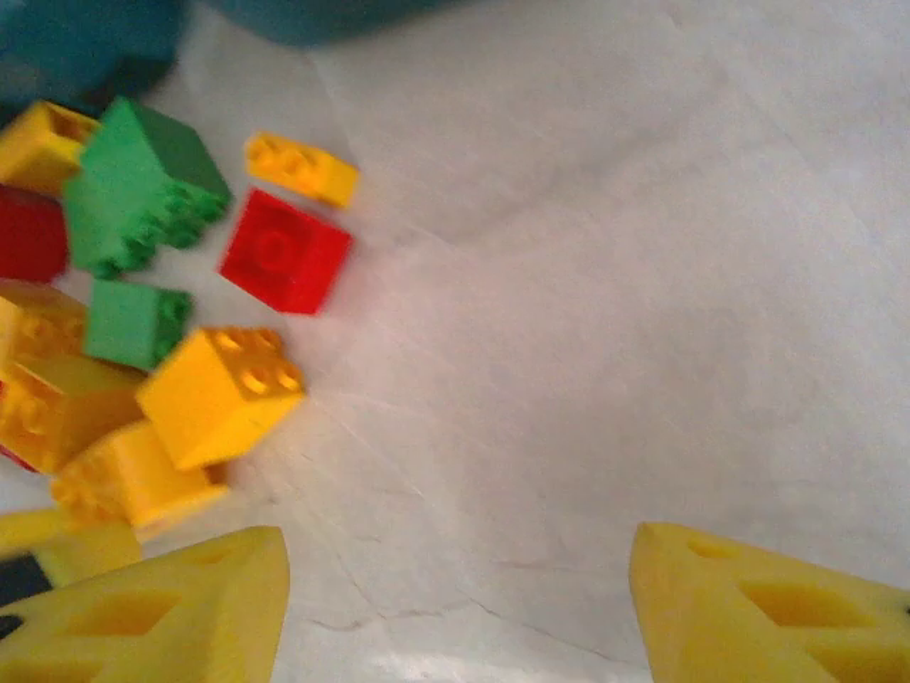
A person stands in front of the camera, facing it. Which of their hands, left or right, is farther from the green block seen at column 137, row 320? left
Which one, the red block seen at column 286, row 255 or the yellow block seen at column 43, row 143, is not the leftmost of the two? the red block
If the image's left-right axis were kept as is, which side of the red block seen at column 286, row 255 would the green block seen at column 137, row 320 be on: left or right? left
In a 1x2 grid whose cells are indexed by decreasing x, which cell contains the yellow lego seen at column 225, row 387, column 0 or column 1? column 1
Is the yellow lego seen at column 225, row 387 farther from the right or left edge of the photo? right
